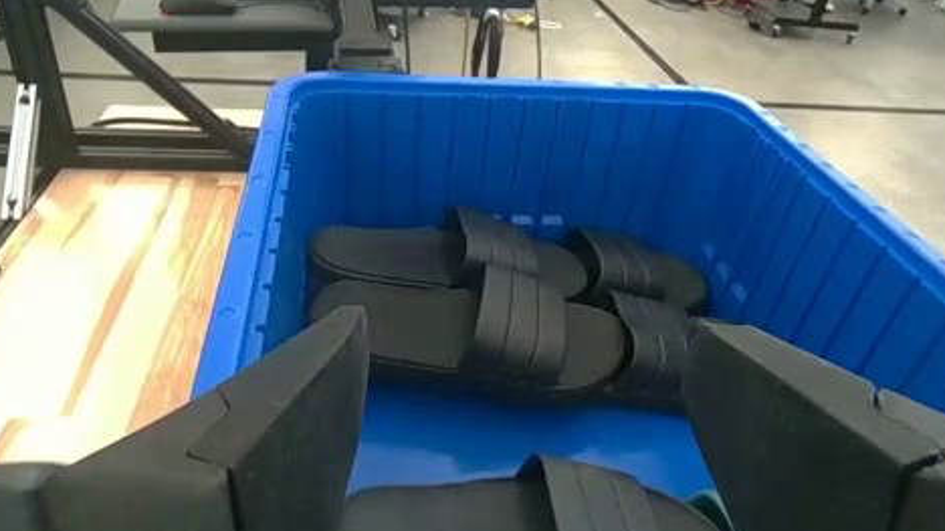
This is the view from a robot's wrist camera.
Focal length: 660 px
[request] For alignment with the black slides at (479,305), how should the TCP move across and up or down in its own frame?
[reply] 0.5 centimetres to the right and 20.3 centimetres down
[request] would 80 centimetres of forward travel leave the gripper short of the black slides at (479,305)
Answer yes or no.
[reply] no
